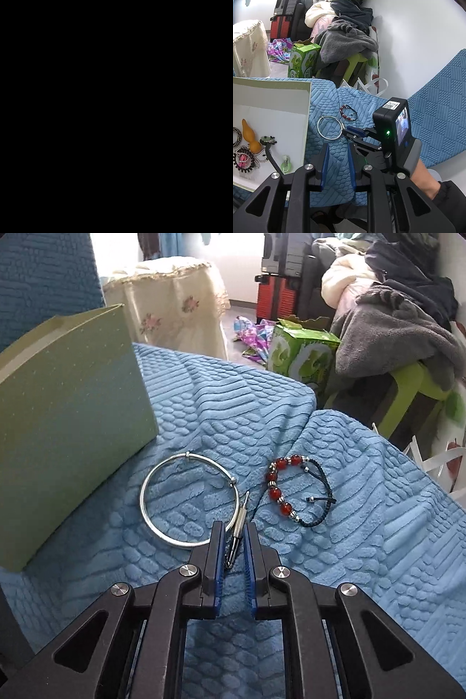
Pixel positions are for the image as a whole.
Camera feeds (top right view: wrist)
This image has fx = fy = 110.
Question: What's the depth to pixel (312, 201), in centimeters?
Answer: 16.3 cm.

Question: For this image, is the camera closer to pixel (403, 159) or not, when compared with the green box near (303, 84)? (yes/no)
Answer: Yes.

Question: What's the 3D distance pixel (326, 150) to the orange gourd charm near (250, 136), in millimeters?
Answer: 186 mm.

